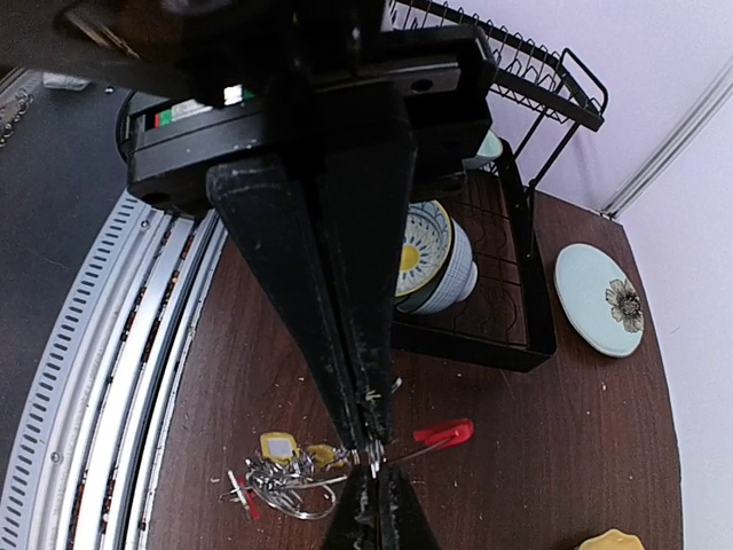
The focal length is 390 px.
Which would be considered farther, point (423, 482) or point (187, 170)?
point (423, 482)

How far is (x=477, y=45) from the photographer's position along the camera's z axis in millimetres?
83

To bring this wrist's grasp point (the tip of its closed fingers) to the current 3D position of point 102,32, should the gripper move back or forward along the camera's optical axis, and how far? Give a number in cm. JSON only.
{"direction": "back", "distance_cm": 6.4}

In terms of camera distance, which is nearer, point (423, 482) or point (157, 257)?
point (423, 482)

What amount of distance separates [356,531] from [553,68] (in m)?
0.61

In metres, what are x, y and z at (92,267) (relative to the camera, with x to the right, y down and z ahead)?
(-0.309, -0.004, 0.354)

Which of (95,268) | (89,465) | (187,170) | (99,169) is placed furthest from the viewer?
(99,169)

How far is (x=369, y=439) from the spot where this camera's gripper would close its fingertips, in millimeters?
12

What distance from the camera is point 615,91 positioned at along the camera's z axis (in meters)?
0.53

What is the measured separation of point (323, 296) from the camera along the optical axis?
85mm

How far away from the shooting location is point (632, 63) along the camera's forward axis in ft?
1.57

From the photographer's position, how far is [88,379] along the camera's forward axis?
0.975ft

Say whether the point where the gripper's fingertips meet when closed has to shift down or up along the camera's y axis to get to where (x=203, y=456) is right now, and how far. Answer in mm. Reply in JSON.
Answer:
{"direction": "down", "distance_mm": 112}

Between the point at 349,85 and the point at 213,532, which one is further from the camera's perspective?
the point at 213,532

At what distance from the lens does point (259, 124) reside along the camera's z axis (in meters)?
0.08

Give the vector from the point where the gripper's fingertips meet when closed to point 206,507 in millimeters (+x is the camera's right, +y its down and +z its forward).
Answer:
(-146, 152, 185)

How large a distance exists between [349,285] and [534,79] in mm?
571

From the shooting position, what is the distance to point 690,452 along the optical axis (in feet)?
1.37

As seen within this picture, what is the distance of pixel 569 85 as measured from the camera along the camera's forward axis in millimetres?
439

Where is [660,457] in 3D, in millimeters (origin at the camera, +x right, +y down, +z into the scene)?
(431, 278, 423)

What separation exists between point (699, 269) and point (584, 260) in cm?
22.3

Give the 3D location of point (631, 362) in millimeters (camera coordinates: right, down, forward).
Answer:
(405, 142, 502)

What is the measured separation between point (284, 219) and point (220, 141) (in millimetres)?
24

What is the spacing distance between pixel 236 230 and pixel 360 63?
48 millimetres

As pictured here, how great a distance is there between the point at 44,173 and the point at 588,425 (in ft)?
2.63

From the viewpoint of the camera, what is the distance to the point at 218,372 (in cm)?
34.6

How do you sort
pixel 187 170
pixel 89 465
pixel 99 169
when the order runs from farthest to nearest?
1. pixel 99 169
2. pixel 89 465
3. pixel 187 170
